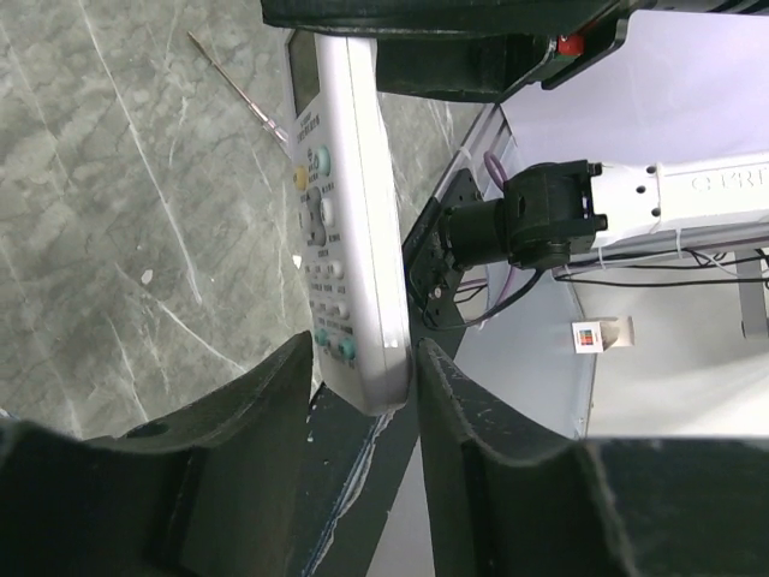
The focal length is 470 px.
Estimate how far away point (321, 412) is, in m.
0.325
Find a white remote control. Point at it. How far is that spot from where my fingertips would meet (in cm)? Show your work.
Where the fingertips would meet: at (364, 347), depth ≈ 14.9 cm
White remote control: at (340, 149), depth ≈ 12.2 cm
Ahead = object depth − fingertip depth = 12.2 − 14.9 = -2.7 cm
Right of the fingertips ≈ -0.5 cm
Down from the fingertips ≈ -5.5 cm
Total distance = √(ahead² + right² + down²) = √((-2.7)² + (-0.5)² + (-5.5)²) = 6.1 cm
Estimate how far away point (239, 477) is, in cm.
7.3
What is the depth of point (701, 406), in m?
0.942
